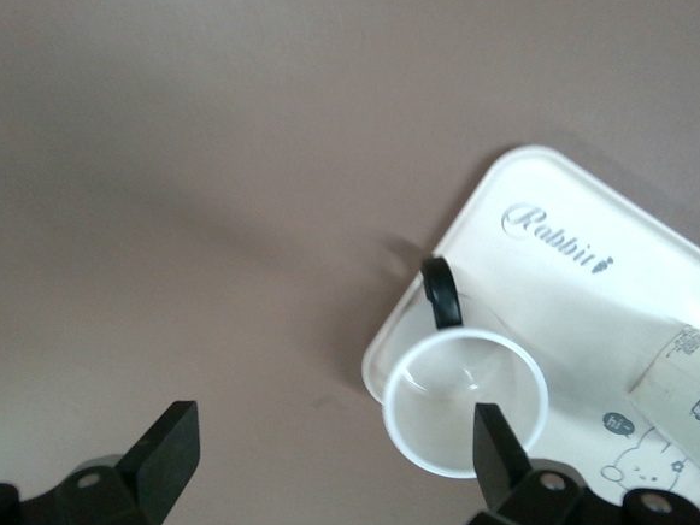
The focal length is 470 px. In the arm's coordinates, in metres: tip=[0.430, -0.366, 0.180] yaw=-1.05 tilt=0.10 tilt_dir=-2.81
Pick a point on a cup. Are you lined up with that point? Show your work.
Cup: pixel (462, 361)
Spot straight below the gripper: (356, 289)
Error right in the image ≈ 0.080 m
Error up in the image ≈ -0.056 m
Image right, in the arm's axes = (cos(yaw), sin(yaw)) = (cos(-1.05), sin(-1.05)) = (0.498, -0.867)
Image up, in the arm's axes = (-sin(yaw), cos(yaw)) = (0.867, 0.498)
Move = error right * image right + error up * image up = 0.080 * (0.498, -0.867) + (-0.056) * (0.867, 0.498) = (-0.009, -0.097) m
Target = tip + move = (0.430, -0.366) + (-0.009, -0.097) = (0.421, -0.463) m
Length of the move = sqrt((-0.009)^2 + (-0.097)^2) = 0.097 m
Lined up (within 0.02 m)? 0.097 >= 0.02, so no
